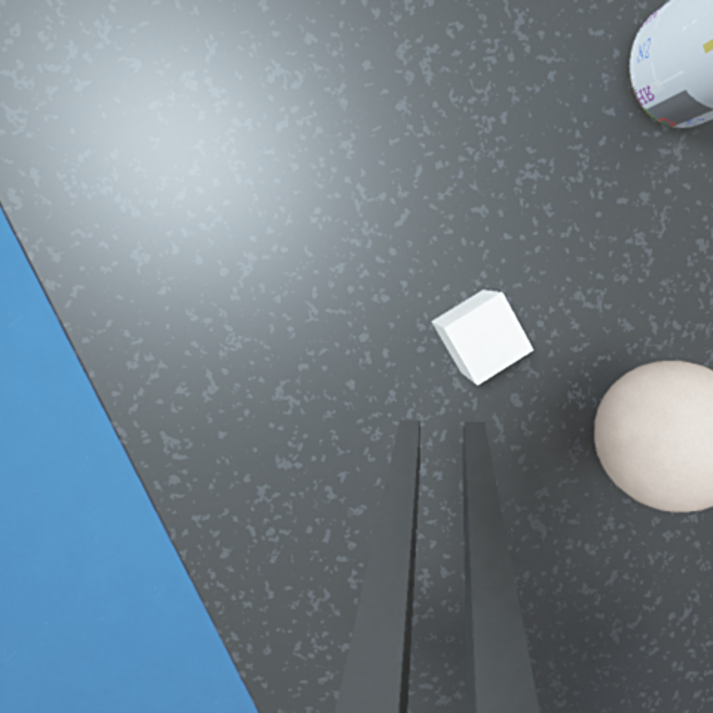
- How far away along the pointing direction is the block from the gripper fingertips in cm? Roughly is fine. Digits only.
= 9
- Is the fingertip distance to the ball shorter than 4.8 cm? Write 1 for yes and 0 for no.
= 0
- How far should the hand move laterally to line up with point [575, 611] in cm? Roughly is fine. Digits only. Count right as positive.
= +7
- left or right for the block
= right
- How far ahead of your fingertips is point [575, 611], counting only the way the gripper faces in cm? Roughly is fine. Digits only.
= 5
